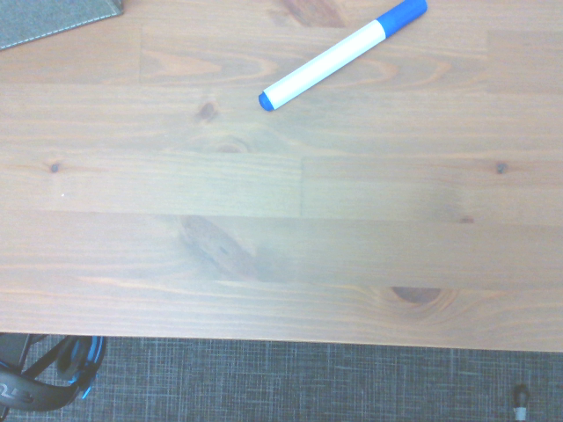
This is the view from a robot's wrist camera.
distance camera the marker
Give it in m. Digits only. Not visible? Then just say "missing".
0.369
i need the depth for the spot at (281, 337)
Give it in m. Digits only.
0.374
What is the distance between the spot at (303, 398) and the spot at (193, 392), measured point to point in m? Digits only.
0.225
